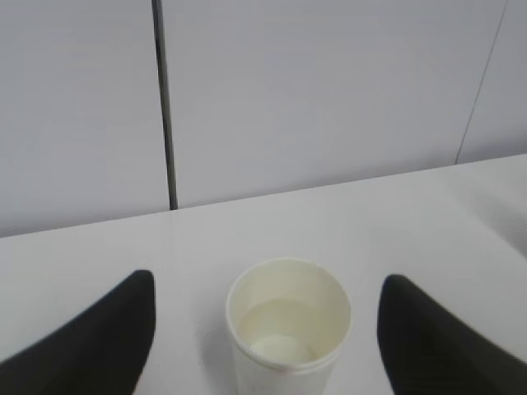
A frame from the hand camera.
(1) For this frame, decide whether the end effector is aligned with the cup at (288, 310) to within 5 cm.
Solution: no
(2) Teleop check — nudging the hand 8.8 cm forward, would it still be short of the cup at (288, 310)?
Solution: yes
